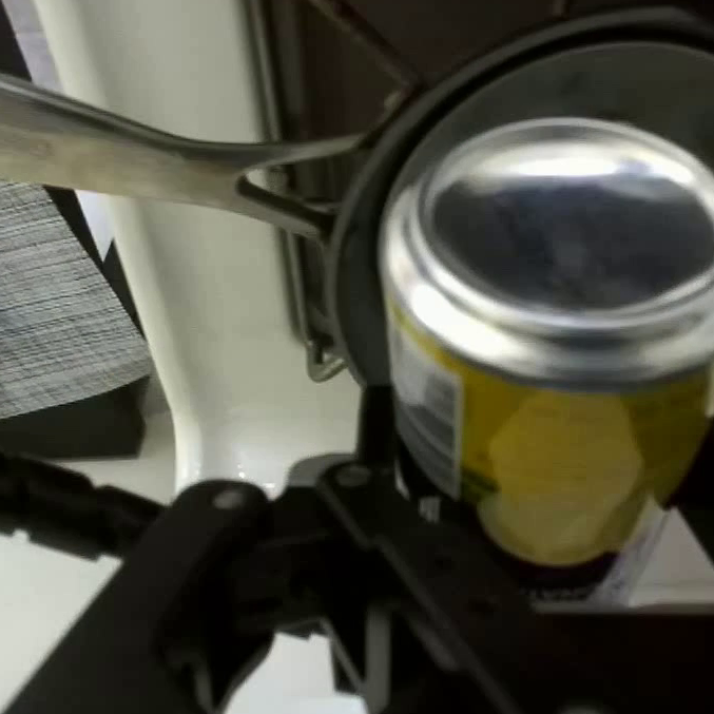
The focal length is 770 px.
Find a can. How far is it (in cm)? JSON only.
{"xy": [574, 269], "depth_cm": 11.4}
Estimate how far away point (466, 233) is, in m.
0.12
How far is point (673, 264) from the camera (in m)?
0.11
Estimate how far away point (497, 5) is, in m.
0.28
